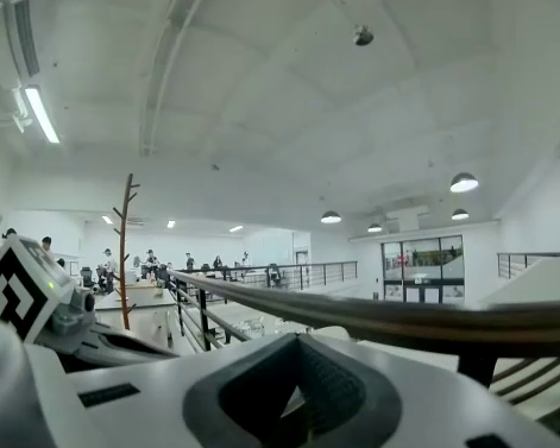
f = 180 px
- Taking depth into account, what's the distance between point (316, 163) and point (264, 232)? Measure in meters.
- 2.7 m
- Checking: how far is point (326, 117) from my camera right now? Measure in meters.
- 2.9 m
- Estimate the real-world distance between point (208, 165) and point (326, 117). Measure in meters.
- 2.6 m
